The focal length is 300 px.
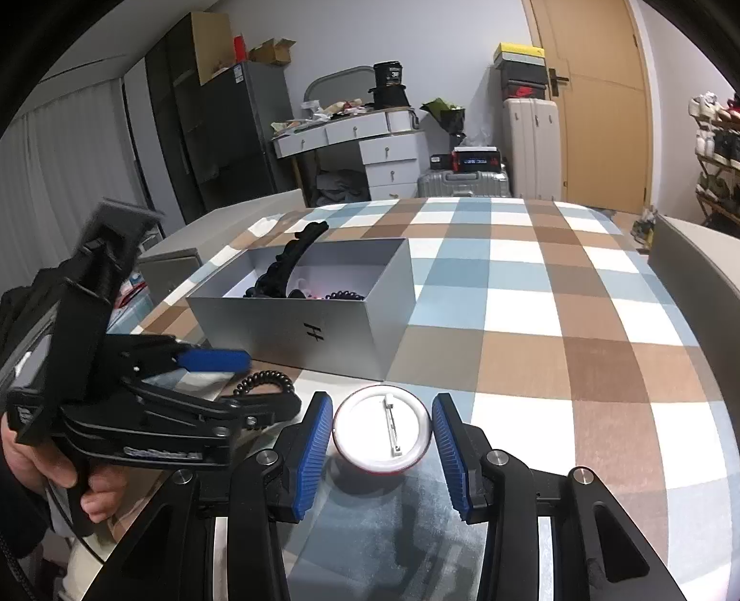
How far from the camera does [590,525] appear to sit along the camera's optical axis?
39mm

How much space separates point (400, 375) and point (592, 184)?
7.518ft

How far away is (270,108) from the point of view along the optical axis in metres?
1.760

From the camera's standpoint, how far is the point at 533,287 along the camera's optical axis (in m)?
0.251

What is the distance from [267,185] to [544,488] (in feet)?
7.293

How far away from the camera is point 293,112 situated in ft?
6.596

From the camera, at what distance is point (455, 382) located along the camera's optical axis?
0.180 m

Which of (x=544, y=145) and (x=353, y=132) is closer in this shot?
(x=544, y=145)

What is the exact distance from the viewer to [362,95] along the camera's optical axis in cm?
174.3

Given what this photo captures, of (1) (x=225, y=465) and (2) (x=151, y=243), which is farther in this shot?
(2) (x=151, y=243)

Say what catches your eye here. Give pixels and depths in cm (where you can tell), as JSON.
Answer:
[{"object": "checked tablecloth", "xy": [543, 302], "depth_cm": 22.9}, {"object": "hair tie", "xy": [264, 378]}, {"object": "round pin badge", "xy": [383, 431], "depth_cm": 11.3}]

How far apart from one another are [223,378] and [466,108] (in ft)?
6.980

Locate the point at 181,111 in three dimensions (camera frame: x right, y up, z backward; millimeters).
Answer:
(-1645, 1684, -1788)

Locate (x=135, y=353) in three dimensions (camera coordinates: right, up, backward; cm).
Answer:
(-14.8, -2.9, -14.0)

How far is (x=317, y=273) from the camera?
285 mm

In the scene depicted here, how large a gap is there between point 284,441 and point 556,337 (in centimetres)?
20.1

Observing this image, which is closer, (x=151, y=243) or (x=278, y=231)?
(x=278, y=231)

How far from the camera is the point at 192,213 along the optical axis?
7.943 ft
